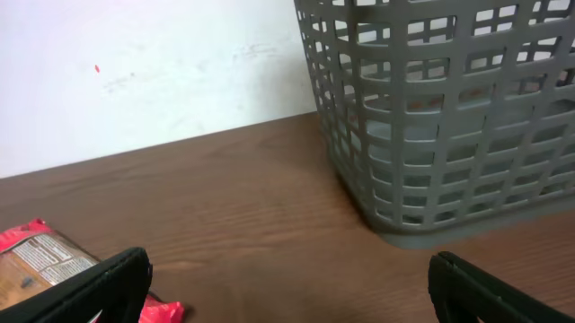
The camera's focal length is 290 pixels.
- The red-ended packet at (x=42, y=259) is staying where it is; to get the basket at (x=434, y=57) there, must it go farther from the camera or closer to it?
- farther
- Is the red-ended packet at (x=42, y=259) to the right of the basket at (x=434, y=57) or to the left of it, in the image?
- left
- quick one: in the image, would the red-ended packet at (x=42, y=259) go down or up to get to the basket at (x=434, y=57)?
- up
